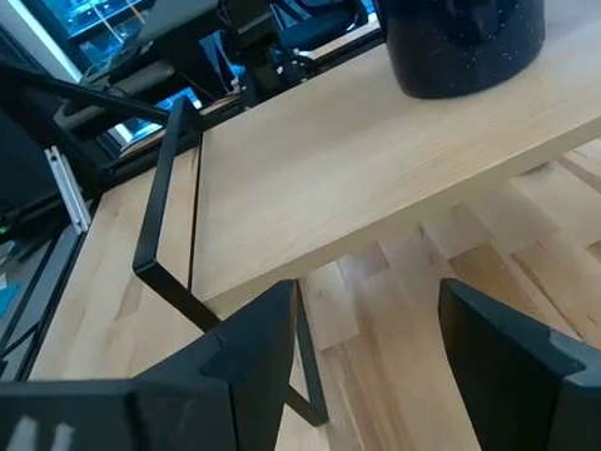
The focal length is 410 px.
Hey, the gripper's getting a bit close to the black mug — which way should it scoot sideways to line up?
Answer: Right
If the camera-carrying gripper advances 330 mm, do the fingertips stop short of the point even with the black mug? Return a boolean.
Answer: False
